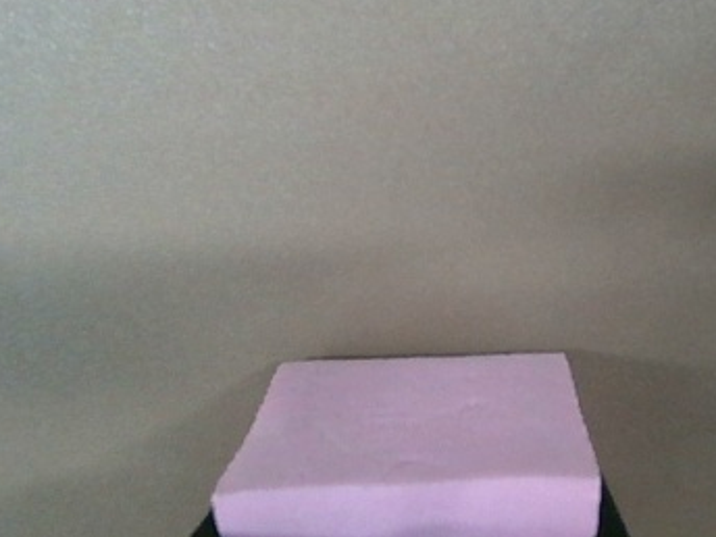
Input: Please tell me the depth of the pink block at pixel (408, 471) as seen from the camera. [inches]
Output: About 5.1 inches.
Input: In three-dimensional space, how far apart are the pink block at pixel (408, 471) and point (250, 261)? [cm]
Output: About 7.0 centimetres.
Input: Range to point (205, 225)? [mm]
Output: About 182 millimetres.
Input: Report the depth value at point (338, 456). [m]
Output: About 0.137 metres.
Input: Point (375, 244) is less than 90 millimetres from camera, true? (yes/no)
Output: No.
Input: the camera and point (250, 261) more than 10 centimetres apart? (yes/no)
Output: Yes.
